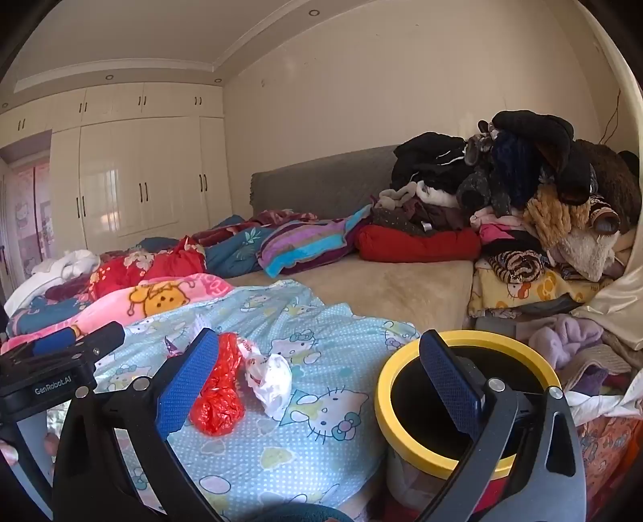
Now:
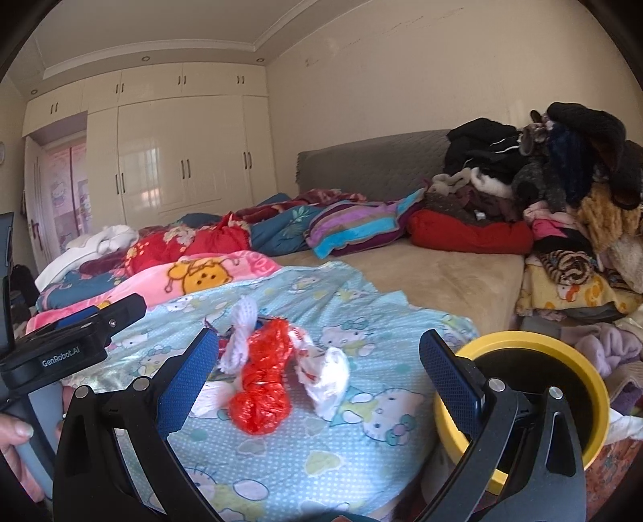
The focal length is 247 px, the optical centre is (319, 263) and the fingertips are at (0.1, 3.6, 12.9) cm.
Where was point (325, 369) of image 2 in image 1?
[269, 373]
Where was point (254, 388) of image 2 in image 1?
[209, 394]
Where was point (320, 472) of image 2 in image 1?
[275, 466]
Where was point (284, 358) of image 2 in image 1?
[234, 367]
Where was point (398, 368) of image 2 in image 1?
[341, 371]
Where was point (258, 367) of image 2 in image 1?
[212, 375]
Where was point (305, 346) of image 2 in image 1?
[253, 356]
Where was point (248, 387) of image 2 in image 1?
[205, 393]
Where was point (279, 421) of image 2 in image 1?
[234, 422]
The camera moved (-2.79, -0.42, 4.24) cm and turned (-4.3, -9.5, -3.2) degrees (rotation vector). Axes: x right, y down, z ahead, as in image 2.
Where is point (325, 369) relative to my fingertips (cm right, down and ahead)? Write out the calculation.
Same point in image 1: (269, 373)
Lens distortion: too large to triangulate
Estimated depth ~ 25.1 cm
Right of the camera ~ 0.7 cm
Down from the camera ~ 11.5 cm
Offset = (right, down, depth) - fingertips = (0.7, 11.5, 25.1) - (0.1, 3.6, 12.9) = (0.6, 7.9, 12.2) cm
Between the fingers? no
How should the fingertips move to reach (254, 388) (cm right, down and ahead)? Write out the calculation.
Same point in image 1: (209, 394)
Lens distortion: too large to triangulate
Estimated depth ~ 24.9 cm
Right of the camera ~ -7.5 cm
Down from the camera ~ 14.3 cm
Offset = (right, down, depth) - fingertips = (-7.5, 14.3, 24.9) - (0.1, 3.6, 12.9) = (-7.6, 10.7, 12.0) cm
Between the fingers? no
